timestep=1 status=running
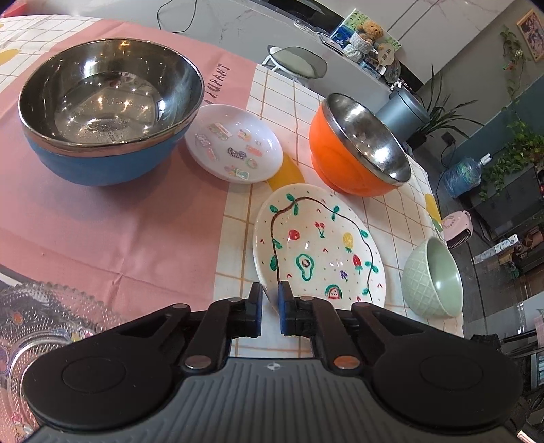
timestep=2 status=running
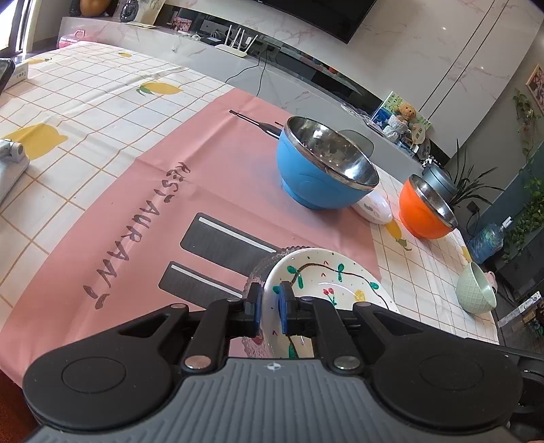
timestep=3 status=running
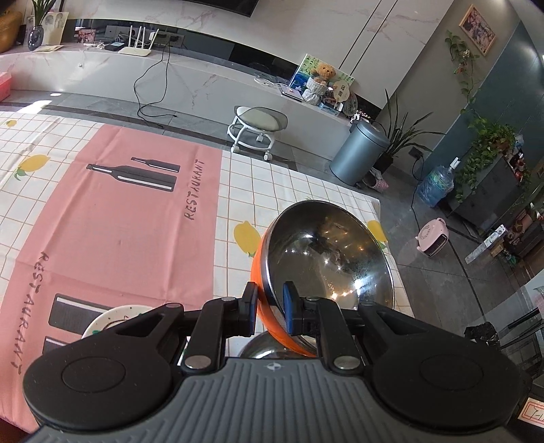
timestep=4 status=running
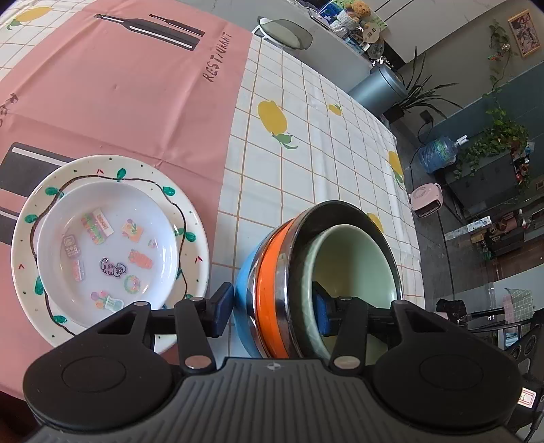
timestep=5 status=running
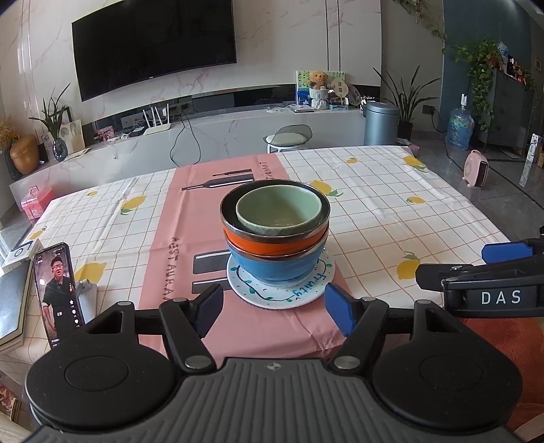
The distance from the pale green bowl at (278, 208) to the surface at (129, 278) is 25.5 cm.
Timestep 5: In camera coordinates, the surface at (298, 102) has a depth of 172.0 cm.
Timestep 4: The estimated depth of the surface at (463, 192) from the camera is 227.8 cm.
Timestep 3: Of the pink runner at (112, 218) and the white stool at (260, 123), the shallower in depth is the pink runner.
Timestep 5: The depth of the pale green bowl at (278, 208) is 31.6 cm.
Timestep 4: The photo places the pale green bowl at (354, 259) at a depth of 18.9 cm.
